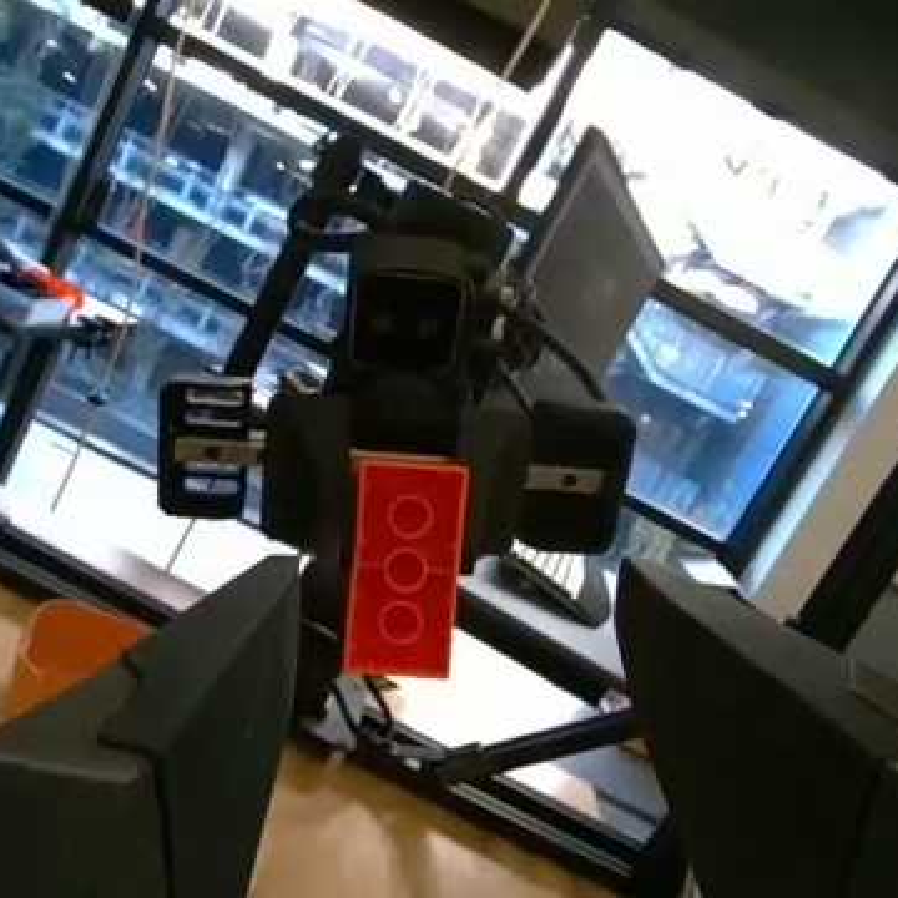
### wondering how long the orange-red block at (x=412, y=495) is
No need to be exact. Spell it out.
Seven centimetres

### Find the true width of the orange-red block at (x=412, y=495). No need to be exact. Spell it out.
Three centimetres

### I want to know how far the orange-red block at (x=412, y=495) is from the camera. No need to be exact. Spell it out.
Twenty-four centimetres

